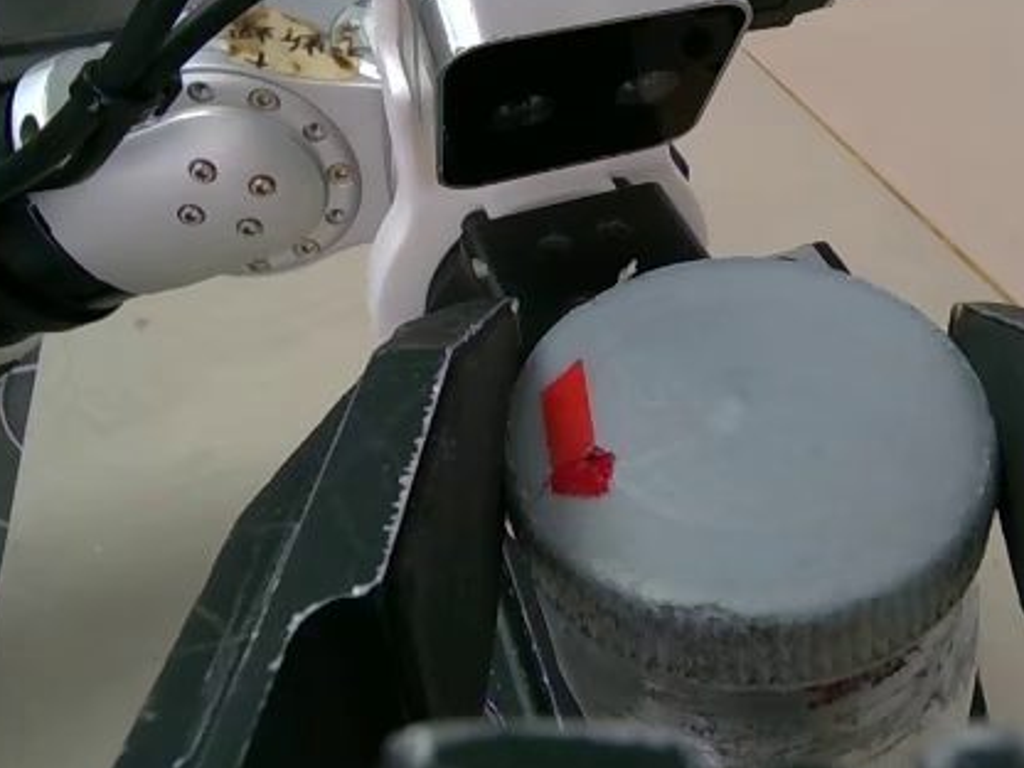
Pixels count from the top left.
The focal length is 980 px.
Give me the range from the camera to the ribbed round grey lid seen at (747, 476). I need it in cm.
8.4 centimeters

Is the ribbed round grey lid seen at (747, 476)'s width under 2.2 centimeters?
no

